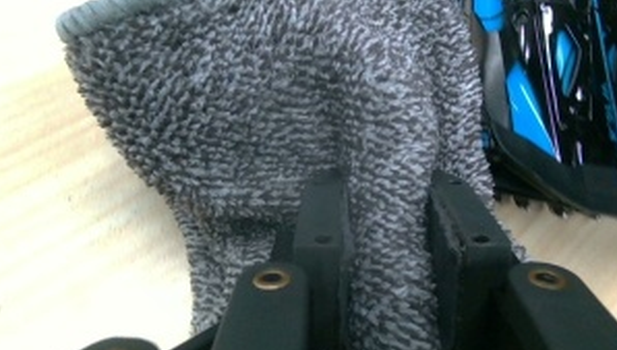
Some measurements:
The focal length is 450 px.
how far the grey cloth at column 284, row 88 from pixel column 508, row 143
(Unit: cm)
It comes to 5.5 cm.
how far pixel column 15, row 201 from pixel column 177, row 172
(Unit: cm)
It comes to 5.7 cm.
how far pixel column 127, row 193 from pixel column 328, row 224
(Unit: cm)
It comes to 7.1 cm.
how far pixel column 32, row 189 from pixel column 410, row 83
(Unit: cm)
It comes to 10.2 cm.
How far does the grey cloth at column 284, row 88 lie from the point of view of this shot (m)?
That's 0.092 m.
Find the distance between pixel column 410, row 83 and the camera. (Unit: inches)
About 3.5 in.
